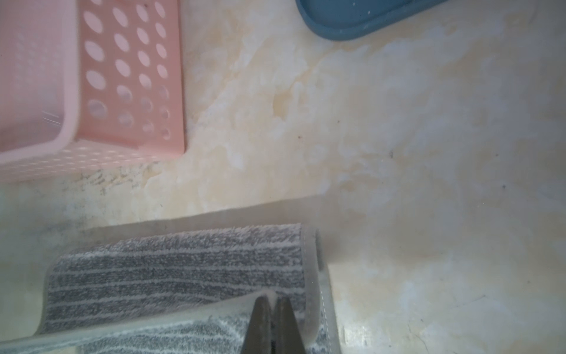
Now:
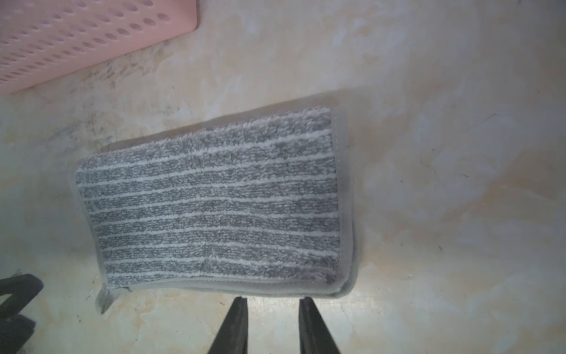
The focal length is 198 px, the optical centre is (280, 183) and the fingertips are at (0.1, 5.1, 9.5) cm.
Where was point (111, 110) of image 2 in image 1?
[101, 216]
